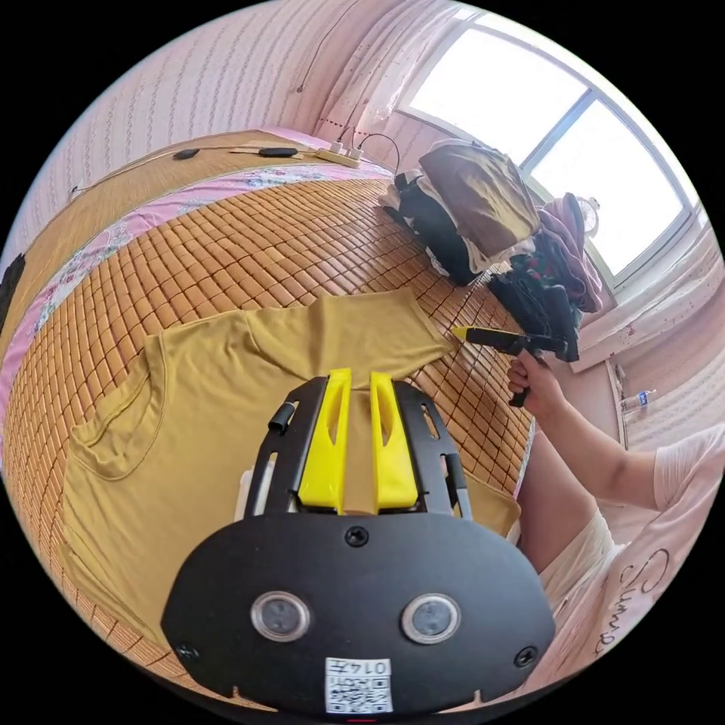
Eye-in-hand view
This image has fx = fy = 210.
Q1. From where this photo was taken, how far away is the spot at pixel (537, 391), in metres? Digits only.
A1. 0.281

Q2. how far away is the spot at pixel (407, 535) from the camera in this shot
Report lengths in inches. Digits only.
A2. 1.8

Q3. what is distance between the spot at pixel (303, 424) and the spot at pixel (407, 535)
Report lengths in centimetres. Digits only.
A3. 5.7

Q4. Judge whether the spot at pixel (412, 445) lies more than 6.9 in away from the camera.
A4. No.

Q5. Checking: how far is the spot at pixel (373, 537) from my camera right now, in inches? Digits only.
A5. 1.8

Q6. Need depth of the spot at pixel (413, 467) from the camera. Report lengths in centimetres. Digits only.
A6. 7.0

